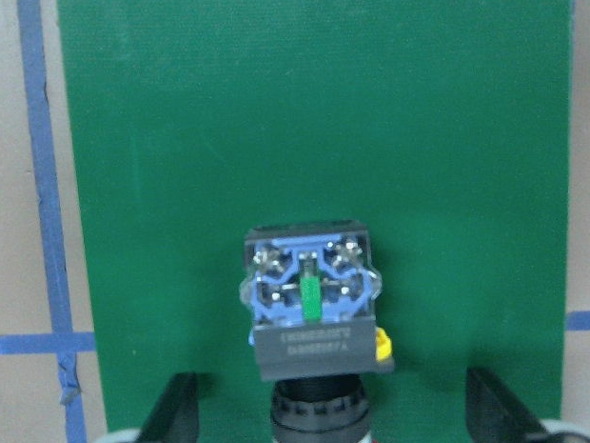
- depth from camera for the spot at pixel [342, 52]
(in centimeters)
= 13.1
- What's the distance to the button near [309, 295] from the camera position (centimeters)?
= 11.9
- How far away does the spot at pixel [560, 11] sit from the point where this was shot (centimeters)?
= 12.8
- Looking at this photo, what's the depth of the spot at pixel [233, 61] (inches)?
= 5.2
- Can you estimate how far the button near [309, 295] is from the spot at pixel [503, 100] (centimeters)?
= 8.2
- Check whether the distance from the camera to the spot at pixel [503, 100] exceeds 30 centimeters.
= No.
